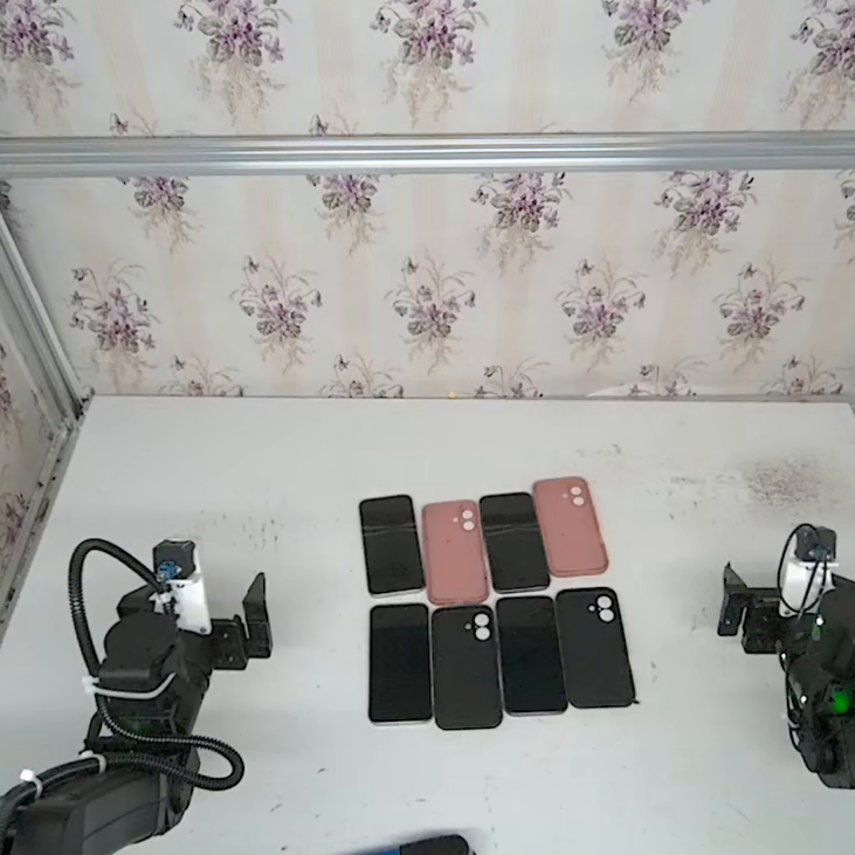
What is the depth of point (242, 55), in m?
0.951
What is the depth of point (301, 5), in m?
0.915
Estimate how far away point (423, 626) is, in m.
0.988
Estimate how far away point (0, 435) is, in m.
1.109
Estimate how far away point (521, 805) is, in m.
0.870
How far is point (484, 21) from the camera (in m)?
0.929
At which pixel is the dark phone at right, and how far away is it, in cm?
(387, 524), 108.7 cm
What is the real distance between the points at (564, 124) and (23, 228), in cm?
69.9
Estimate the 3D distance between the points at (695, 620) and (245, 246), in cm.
74.2
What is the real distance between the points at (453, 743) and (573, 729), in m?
0.132
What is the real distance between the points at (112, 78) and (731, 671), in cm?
97.3
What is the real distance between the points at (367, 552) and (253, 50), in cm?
58.8
